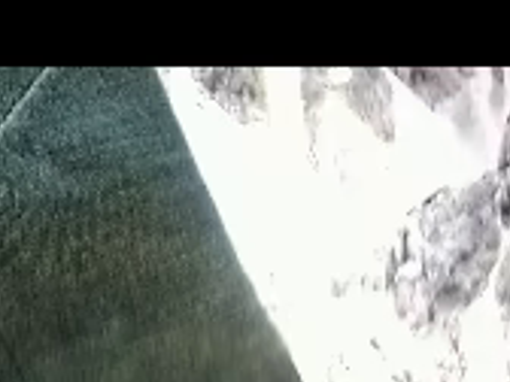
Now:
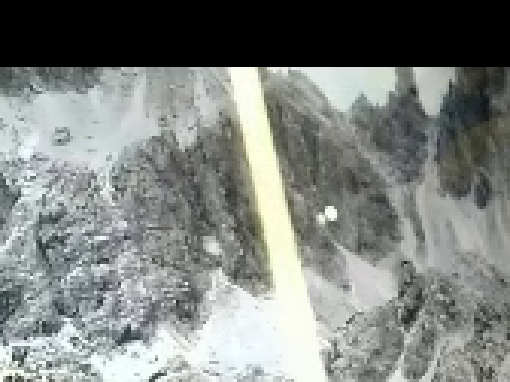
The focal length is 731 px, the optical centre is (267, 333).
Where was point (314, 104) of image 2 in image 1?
out of view
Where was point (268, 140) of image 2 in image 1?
out of view
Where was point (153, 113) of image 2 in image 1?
out of view
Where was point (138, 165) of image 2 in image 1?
out of view
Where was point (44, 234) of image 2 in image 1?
out of view
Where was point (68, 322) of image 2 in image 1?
out of view
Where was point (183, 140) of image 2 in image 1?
out of view
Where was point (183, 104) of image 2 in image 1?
out of view
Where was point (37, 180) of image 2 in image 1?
out of view
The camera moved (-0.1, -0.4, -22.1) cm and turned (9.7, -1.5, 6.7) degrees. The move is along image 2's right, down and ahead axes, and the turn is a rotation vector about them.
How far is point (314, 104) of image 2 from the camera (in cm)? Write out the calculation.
In image 1: out of view, so can't triangulate
Depth ~ 67.4 cm
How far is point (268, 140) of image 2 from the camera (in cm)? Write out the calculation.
In image 1: out of view, so can't triangulate
Depth ~ 61.6 cm
